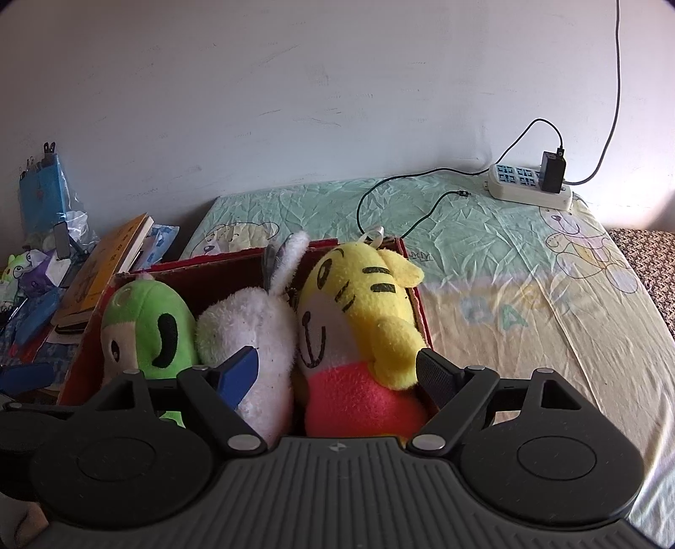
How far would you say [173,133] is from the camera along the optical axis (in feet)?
1.746

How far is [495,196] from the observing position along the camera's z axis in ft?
1.661

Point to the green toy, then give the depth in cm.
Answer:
[144, 325], 16.3 cm

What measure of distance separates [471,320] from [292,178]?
443 millimetres

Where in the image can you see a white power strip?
[527,188]

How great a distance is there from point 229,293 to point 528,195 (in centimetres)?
50.1

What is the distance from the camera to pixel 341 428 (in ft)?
0.556

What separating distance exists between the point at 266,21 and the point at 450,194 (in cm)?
44.9

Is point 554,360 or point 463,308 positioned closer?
point 554,360

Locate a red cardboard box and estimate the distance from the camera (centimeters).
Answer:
[236,264], 26.2 centimeters

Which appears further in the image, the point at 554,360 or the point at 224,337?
the point at 554,360

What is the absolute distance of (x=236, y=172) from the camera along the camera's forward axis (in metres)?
0.601

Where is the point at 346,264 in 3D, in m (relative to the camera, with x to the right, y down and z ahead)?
(0.005, -0.006, 0.192)

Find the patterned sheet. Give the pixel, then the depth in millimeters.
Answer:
[527,304], 337 millimeters

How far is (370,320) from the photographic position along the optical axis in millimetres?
174

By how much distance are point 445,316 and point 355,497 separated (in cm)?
32.6

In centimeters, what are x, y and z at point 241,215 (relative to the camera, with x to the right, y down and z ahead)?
(-18.0, -10.9, 56.2)

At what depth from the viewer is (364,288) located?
180mm

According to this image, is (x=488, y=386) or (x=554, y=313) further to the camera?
(x=554, y=313)

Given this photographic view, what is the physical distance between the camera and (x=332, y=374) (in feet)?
0.610

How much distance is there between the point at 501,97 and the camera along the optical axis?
472mm
